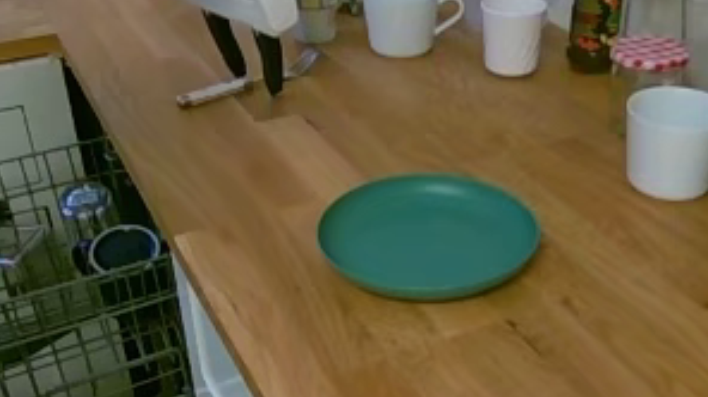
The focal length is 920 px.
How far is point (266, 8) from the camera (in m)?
0.98
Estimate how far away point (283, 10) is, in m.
0.99
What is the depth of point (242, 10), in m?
1.02
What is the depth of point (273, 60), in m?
1.06
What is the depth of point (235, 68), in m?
1.15
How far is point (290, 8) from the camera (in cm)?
99.8
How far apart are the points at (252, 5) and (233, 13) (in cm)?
5.1
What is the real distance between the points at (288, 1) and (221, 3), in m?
0.10
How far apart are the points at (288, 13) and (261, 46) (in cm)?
7.0
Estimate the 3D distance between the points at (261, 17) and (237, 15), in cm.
5.2
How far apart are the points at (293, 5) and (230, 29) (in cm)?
15.3
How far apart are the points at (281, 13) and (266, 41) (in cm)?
5.9
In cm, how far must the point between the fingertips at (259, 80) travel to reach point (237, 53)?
4.6
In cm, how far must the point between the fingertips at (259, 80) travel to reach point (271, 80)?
5.5
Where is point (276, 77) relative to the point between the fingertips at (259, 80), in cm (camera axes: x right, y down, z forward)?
2.9, 0.6, -5.0
